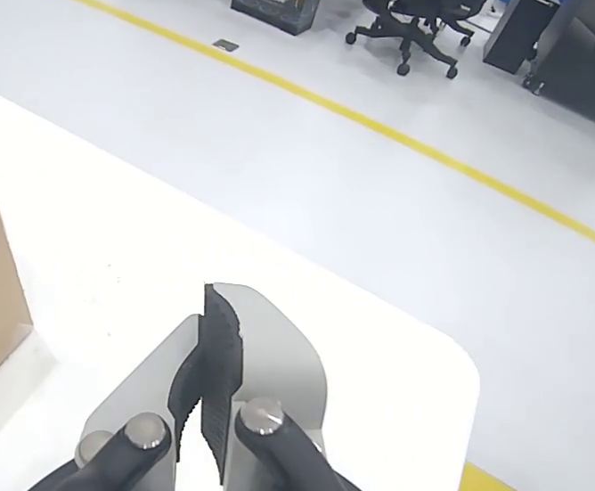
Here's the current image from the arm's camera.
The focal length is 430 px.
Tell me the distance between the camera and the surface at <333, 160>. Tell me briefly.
The surface at <333, 160> sits 1.88 metres from the camera.
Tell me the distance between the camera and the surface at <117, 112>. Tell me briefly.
The surface at <117, 112> sits 1.68 metres from the camera.
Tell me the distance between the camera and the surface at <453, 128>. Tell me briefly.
The surface at <453, 128> sits 2.43 metres from the camera.
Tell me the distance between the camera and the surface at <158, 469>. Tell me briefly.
The surface at <158, 469> sits 0.07 metres from the camera.
